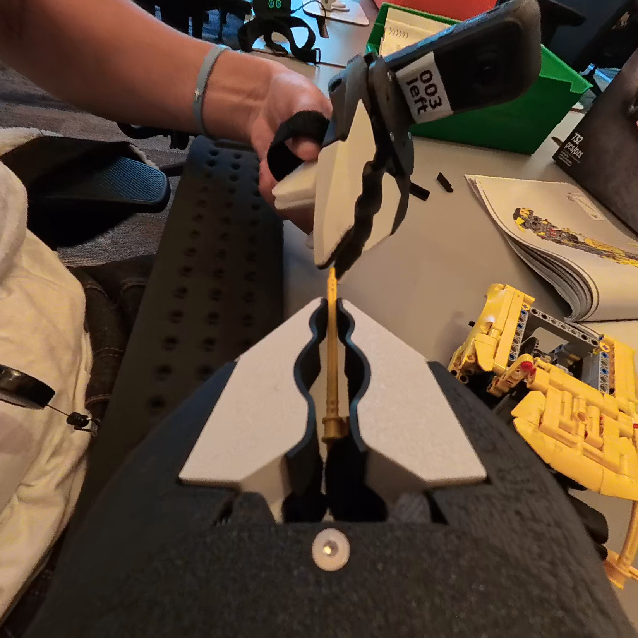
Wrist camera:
1. Can you see whether the spot at pixel [222, 254] or the open instruction booklet @ [608, 260] is farther from the camera?
The open instruction booklet @ [608, 260]
2. Measure how much further back the black perforated board @ [214, 284] is relative to the part-built yellow car model @ [568, 417]. No need to be exact.
~8cm
3. Answer this for the image: the green bin @ [528, 124] closer to the camera than the thin yellow axle @ [331, 357]? Write 1 for yes and 0 for no.
0
4. depth from camera for the spot at pixel [46, 222]
No need to be exact.
~34cm
